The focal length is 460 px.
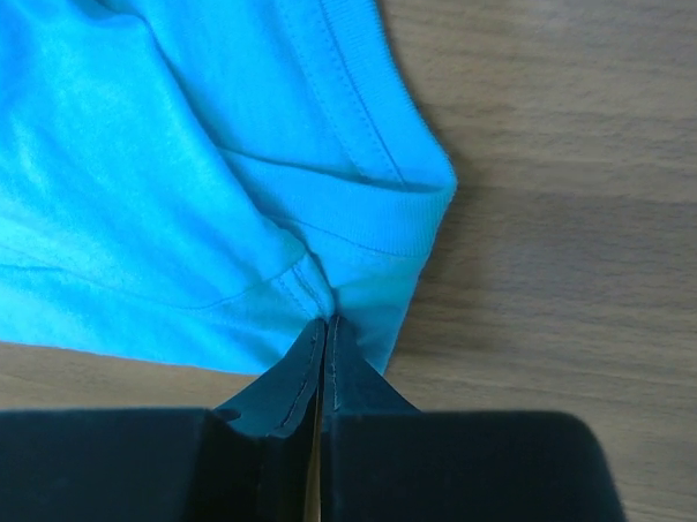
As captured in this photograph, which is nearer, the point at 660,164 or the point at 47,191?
the point at 660,164

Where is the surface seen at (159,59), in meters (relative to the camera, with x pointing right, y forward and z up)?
(-0.051, 0.123, 0.055)

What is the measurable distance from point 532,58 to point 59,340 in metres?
0.184

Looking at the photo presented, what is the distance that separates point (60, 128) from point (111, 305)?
61 millimetres

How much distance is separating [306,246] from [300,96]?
0.139 feet

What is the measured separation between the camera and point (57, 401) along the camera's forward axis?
0.671 ft

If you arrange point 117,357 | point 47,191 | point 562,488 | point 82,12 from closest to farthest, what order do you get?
point 562,488 → point 82,12 → point 47,191 → point 117,357

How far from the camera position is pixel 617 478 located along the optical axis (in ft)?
0.525

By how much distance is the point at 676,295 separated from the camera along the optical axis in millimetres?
127

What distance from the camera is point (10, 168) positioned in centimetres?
14.1

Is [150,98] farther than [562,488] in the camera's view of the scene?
Yes

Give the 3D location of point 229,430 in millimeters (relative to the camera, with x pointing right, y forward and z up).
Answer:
(-10, 39, -15)

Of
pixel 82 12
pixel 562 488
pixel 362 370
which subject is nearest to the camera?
pixel 562 488

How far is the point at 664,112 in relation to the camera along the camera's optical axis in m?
0.109

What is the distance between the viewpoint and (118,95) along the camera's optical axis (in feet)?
0.422

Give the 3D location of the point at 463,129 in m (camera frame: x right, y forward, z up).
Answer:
(0.030, 0.119, 0.034)

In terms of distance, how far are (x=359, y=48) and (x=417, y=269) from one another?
0.199ft

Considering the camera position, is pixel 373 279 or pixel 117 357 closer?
pixel 373 279

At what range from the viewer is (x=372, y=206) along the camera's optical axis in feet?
0.415

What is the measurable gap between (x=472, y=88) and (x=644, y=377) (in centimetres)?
10.3

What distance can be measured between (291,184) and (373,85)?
35 millimetres

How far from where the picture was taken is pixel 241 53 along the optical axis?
0.120 metres

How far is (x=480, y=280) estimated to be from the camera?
0.449 ft
